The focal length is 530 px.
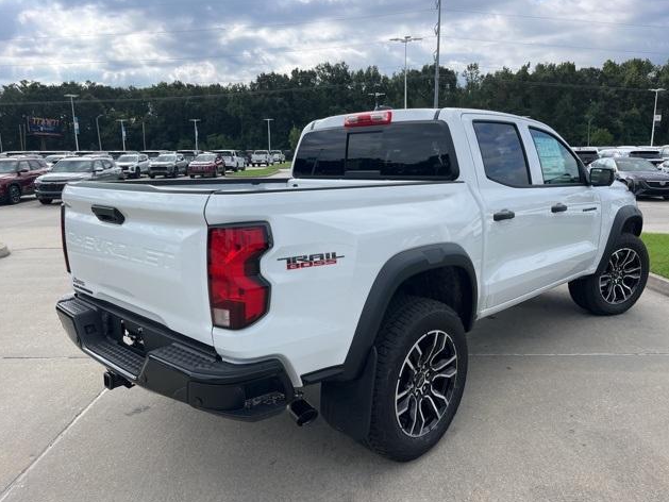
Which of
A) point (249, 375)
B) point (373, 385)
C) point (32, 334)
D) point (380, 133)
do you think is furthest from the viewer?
point (32, 334)

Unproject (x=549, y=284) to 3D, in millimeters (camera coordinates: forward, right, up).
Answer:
(4404, 1788, -279)

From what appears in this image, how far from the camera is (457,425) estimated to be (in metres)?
3.38

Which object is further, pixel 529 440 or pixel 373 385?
pixel 529 440

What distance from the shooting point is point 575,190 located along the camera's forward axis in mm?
4588

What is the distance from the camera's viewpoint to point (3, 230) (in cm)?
1315

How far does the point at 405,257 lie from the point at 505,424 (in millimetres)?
1411

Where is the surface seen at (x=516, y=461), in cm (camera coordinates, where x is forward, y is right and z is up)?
(297, 102, -118)

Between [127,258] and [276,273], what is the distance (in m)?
0.92

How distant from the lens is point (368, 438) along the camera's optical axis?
2.74 meters

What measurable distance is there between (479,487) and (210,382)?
155cm

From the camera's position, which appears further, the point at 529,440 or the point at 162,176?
the point at 162,176

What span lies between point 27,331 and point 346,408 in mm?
4059

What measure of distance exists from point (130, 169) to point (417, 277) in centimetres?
3411

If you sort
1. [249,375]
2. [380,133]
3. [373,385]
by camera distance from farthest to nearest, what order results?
1. [380,133]
2. [373,385]
3. [249,375]

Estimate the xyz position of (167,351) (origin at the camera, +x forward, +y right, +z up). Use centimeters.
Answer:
(241, -76, -46)

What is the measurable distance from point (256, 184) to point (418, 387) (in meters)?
2.40

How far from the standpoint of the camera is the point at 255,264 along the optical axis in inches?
87.2

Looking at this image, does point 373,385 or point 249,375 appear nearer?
point 249,375

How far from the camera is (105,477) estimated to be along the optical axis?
9.55 feet

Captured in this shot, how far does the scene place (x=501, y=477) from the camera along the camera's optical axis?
2.83m

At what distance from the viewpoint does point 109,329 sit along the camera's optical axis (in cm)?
299

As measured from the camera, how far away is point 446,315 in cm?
302
